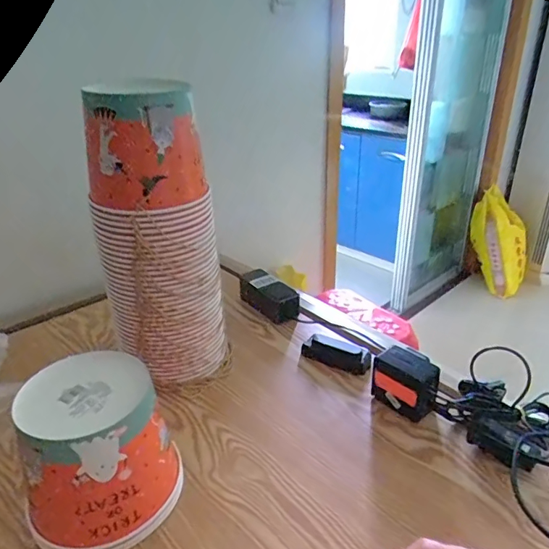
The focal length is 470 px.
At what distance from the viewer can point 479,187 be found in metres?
2.305

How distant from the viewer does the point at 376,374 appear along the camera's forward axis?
0.631 metres

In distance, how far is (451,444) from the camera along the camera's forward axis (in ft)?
1.928

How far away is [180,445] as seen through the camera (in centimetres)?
59.6

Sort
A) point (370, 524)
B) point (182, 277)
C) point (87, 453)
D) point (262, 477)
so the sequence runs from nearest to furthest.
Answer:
point (87, 453), point (370, 524), point (262, 477), point (182, 277)

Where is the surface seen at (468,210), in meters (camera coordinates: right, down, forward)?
(0.977, -0.322, 2.339)

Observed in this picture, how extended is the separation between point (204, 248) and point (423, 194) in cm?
187.4

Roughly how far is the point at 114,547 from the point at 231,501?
0.127 metres

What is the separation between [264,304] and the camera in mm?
865

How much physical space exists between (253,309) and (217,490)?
1.262 feet

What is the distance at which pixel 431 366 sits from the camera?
1.997ft

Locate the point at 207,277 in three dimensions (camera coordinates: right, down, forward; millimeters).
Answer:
(-94, 4, 656)

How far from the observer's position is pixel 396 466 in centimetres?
55.9

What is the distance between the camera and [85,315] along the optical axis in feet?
2.861

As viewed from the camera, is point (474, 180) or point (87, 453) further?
point (474, 180)

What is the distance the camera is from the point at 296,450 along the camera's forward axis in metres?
0.585

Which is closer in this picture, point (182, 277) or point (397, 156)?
point (182, 277)

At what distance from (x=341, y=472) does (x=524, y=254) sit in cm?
228.6

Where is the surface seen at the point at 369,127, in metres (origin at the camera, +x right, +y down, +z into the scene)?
(0.514, -0.802, 2.534)

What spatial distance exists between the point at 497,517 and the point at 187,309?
441mm

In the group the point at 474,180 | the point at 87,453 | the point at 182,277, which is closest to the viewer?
the point at 87,453

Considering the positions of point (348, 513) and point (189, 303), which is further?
point (189, 303)

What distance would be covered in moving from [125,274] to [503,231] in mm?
2248
